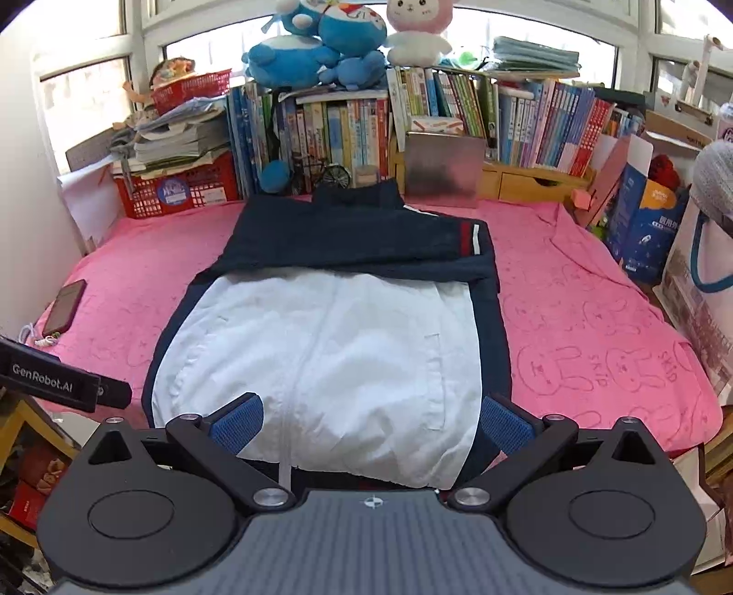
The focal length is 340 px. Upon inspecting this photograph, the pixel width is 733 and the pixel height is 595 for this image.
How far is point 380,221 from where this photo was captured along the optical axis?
0.59 meters

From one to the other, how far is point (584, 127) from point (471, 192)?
34.4 centimetres

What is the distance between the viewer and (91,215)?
61.5cm

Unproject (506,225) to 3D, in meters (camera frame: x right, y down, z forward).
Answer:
(0.270, -0.183, 0.643)

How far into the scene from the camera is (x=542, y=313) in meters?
0.45

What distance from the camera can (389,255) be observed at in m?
0.51

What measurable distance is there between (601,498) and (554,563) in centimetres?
2.0

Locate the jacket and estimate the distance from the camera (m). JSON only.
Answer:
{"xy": [330, 347], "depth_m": 0.387}

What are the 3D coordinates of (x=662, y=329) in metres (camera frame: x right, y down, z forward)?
(0.461, 0.022, 0.403)

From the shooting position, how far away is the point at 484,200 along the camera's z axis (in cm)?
72.9

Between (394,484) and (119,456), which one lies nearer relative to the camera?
(119,456)

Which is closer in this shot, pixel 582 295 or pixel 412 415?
pixel 412 415

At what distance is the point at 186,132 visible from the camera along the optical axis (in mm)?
575

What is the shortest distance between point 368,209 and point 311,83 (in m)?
0.34

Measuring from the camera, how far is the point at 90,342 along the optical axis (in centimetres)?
41.6

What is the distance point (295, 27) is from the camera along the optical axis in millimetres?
508

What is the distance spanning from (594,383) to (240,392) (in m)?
0.41

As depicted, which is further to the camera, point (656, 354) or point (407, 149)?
point (407, 149)
